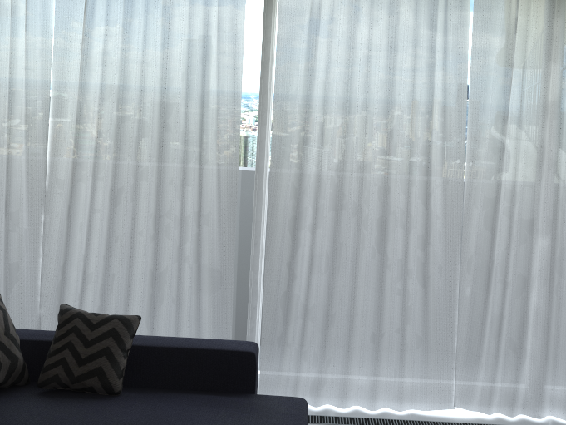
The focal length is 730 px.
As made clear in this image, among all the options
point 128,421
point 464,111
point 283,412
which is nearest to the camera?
point 128,421

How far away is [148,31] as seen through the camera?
4161 mm

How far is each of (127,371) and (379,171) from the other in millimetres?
1704

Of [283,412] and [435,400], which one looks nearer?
[283,412]

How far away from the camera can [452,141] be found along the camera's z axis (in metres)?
4.17

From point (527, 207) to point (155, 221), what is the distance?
213 centimetres

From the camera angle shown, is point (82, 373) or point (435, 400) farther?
point (435, 400)

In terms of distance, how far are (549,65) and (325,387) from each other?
2.23 meters

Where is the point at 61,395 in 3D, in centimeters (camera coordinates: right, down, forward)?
(-101, 83, 354)

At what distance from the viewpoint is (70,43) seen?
13.7 feet

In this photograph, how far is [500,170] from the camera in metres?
4.10

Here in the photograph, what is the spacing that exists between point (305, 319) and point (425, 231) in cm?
85

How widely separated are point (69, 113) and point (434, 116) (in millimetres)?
2112

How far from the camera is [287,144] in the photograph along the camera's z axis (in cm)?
420

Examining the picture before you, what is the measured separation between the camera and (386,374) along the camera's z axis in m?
4.36

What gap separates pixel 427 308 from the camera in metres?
4.24

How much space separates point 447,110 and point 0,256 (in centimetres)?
272

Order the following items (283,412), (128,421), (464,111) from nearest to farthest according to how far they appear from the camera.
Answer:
1. (128,421)
2. (283,412)
3. (464,111)

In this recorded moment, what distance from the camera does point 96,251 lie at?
4.38 metres

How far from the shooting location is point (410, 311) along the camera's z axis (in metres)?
4.31

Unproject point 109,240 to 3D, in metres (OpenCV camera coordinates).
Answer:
(-0.99, 0.16, 4.29)

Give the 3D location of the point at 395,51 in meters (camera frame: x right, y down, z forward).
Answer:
(0.63, -0.91, 4.05)
